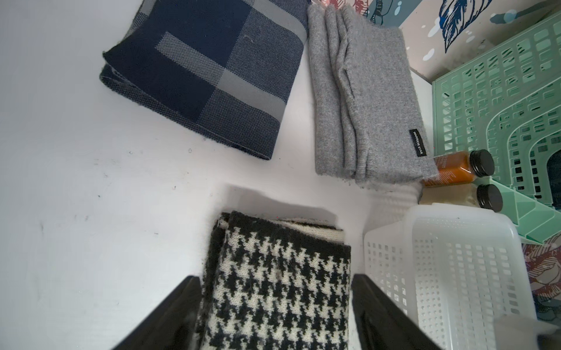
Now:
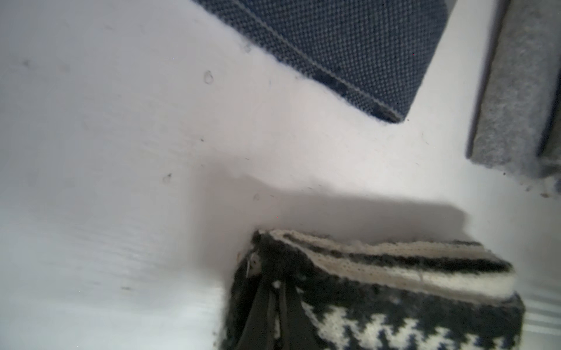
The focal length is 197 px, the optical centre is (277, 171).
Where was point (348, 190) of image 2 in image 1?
[253, 190]
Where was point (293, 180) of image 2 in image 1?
[227, 186]
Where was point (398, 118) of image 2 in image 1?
[268, 158]
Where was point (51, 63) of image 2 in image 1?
[137, 152]
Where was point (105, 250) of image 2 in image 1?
[149, 217]
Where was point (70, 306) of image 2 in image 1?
[135, 240]
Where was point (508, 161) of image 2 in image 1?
[326, 171]
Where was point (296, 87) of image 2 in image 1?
[225, 150]
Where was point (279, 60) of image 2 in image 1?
[217, 142]
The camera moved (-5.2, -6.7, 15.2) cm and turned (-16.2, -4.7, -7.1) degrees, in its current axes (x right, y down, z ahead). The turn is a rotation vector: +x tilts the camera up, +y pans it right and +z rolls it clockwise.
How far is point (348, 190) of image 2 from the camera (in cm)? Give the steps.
Same point in image 1: (253, 190)
Lens distortion: small
With the camera's turn undone = (253, 190) rotated by (16.2, 4.7, 7.1) degrees = (270, 132)
Shift in x = 270 - 348 = -78 px
Pixels from centre = 270 - 277 = -7 px
Depth = (focal length * move right - pixels from centre * move ahead) / shift = (197 * (-5.2) - (-7) * 15.2) / (-78) = (-1024.4 - (-106.4)) / (-78) = -918 / (-78) = 11.8 cm
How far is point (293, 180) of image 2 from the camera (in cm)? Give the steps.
Same point in image 1: (227, 186)
Lens distortion: small
With the camera's turn undone = (227, 186) rotated by (16.2, 4.7, 7.1) degrees = (245, 125)
Shift in y = 125 - 180 = -55 px
Pixels from centre = 125 - 171 = -46 px
Depth = (focal length * move down - pixels from centre * move ahead) / shift = (197 * (-6.7) - (-46) * 15.2) / (-55) = (-1319.9 - (-699.2)) / (-55) = -620.7 / (-55) = 11.3 cm
